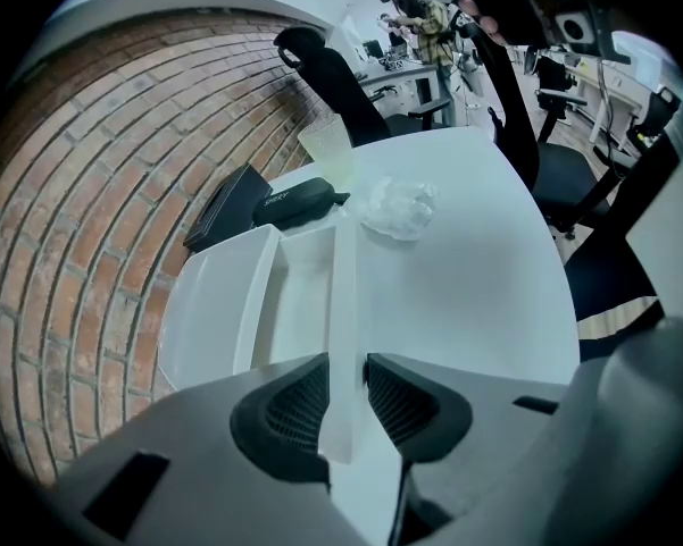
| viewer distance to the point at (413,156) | 9.3 inches |
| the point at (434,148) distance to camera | 8.9 inches |
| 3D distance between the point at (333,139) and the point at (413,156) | 5.2 inches |
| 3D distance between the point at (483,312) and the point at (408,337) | 2.8 inches |
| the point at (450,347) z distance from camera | 5.0 inches |
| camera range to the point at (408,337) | 5.7 inches |
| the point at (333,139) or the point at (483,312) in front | the point at (483,312) |
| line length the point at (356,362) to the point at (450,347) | 3.4 inches |
